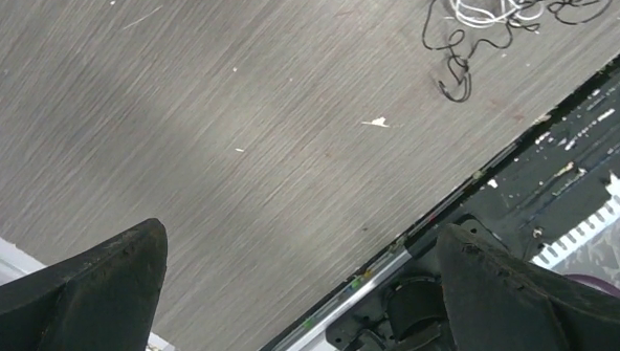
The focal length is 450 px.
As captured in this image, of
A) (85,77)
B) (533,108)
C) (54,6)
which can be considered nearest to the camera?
(54,6)

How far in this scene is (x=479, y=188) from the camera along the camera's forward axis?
0.418 m

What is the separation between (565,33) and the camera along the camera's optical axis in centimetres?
36.1

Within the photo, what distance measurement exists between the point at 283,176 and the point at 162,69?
135mm

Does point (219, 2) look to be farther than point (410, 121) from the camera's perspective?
No

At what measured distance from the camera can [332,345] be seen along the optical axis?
1.594 ft

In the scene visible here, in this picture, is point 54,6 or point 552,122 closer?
point 54,6

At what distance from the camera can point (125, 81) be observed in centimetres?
36.2

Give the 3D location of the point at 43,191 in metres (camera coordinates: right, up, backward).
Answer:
(-0.238, -0.014, -0.401)

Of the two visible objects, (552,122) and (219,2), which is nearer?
(219,2)

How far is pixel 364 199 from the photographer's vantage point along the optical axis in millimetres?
419

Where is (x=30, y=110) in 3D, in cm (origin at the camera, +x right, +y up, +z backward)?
(-23.0, 5.3, -36.9)

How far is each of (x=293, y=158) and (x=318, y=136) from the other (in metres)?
0.030

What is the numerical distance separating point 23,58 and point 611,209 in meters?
0.534

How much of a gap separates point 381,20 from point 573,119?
19.4 cm

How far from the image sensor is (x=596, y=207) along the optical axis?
16.88 inches

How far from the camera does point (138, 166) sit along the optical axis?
1.293 ft

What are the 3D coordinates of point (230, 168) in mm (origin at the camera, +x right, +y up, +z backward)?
(-69, 6, -399)

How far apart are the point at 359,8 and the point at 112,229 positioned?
0.967 feet

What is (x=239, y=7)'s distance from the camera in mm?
342

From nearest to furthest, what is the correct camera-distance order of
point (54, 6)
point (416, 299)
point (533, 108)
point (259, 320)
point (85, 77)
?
point (54, 6) → point (85, 77) → point (533, 108) → point (416, 299) → point (259, 320)

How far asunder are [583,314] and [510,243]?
1.327 feet

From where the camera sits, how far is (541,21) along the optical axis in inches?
14.03
